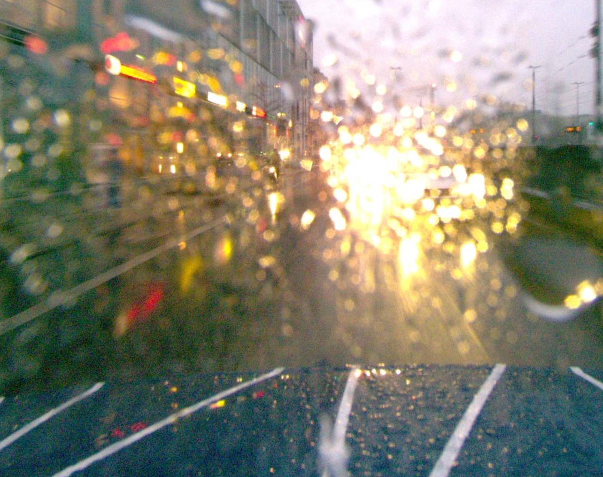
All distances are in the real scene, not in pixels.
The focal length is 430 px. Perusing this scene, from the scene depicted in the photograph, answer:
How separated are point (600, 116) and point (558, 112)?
4887mm

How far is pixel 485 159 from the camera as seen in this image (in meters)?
12.4

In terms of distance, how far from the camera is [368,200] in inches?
538

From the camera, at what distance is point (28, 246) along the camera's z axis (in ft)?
28.1

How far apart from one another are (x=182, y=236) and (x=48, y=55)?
8572 millimetres

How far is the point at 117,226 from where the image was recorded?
10556 mm

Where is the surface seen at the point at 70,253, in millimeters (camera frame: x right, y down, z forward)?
(-3911, 164, 8200)

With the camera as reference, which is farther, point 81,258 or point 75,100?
point 75,100

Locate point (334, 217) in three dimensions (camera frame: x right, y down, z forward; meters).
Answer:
(0.85, -0.51, 10.39)

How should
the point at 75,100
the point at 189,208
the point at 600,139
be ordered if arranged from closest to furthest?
1. the point at 189,208
2. the point at 75,100
3. the point at 600,139

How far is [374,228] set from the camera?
9087mm

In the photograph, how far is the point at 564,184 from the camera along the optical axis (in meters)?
7.05

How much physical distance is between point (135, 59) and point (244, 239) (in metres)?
9.72

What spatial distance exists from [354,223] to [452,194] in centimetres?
238

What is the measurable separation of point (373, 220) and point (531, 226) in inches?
139

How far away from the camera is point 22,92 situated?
633 inches

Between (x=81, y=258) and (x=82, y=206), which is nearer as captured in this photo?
(x=81, y=258)

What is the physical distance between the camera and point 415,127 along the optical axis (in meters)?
9.39

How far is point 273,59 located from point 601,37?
99.8ft

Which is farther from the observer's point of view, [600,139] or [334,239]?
[600,139]

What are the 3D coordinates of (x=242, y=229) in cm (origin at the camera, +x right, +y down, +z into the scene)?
(-119, -24, 947)

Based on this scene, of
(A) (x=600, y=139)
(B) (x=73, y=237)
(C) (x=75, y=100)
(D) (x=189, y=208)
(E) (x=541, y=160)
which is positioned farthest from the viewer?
(A) (x=600, y=139)

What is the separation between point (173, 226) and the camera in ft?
33.6
